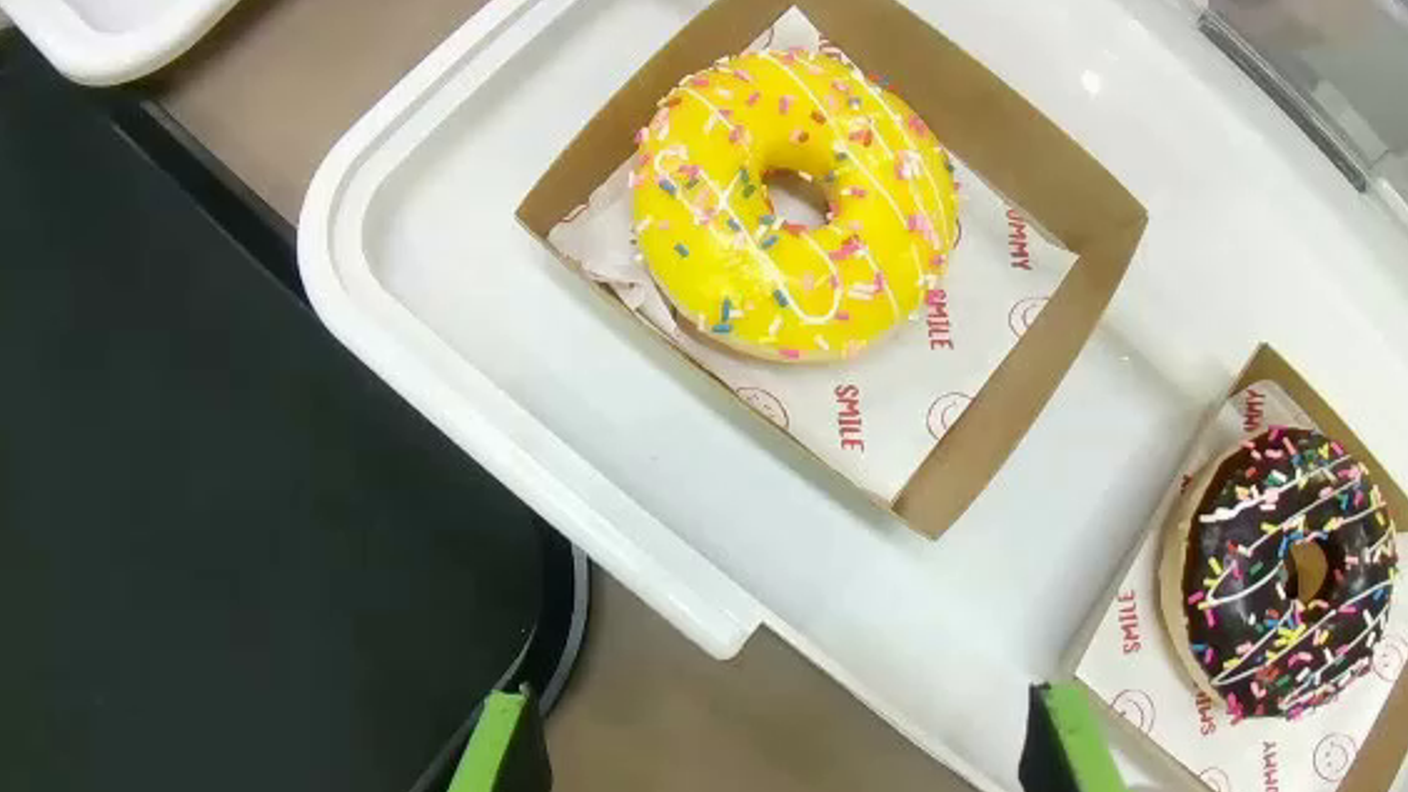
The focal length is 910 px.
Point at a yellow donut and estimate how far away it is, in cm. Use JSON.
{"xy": [780, 291], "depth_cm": 21.6}
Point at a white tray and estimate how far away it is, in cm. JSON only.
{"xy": [580, 410], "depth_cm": 23.1}
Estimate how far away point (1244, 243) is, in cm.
25.3
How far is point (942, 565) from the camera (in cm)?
22.9
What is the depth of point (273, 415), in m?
0.247
